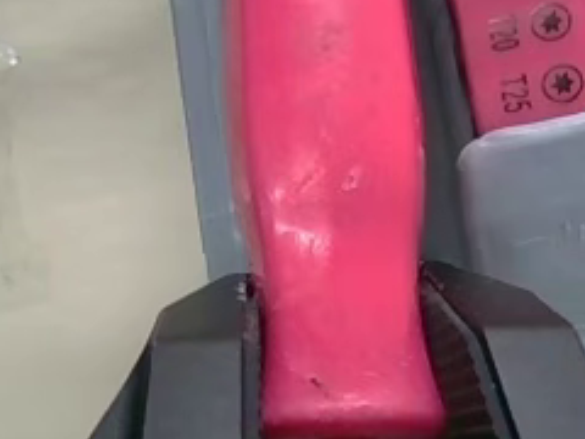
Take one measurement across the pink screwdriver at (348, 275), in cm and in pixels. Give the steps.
Physical span ≈ 1.6 cm
Endpoints: (253, 283), (416, 271)
Apparent span = √((416 − 253)² + (283 − 271)²) = 163 px
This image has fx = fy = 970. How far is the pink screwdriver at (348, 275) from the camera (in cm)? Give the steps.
Depth = focal length × physical span / apparent span = 970 × 1.6 / 163 = 9.5 cm
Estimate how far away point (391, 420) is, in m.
0.084
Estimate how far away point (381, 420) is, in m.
0.084
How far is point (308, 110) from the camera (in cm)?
9.6
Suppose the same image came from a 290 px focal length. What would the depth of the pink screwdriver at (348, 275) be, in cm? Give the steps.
Depth = focal length × physical span / apparent span = 290 × 1.6 / 163 = 2.8 cm
